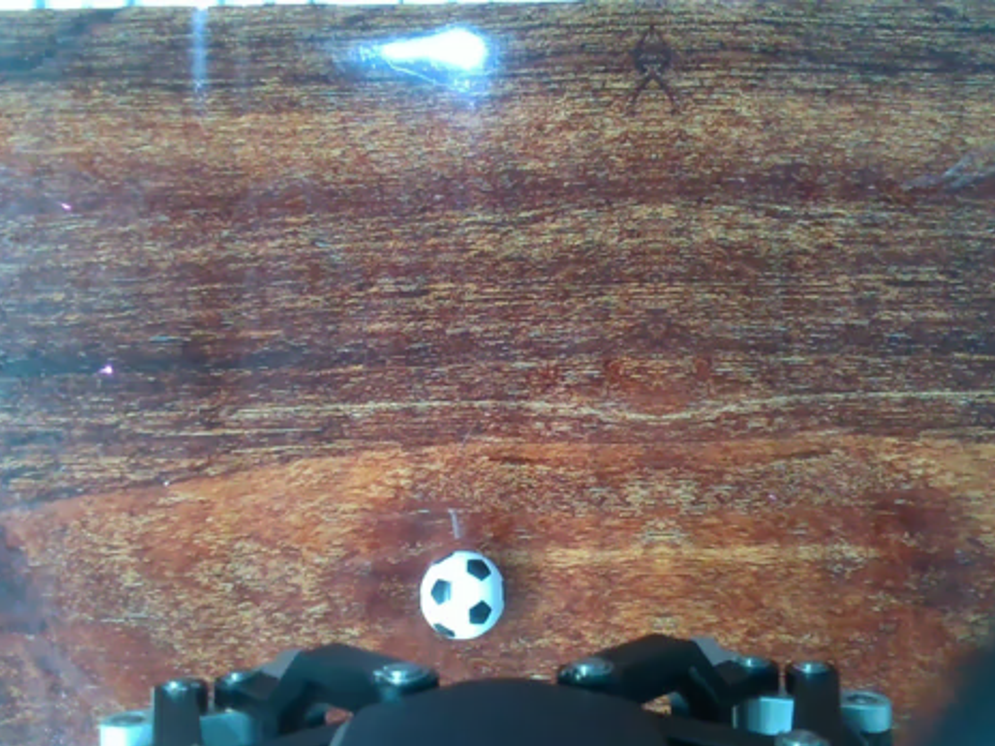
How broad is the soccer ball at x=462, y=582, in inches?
approx. 1.3 inches
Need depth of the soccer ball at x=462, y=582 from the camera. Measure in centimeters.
approx. 39.2 centimeters
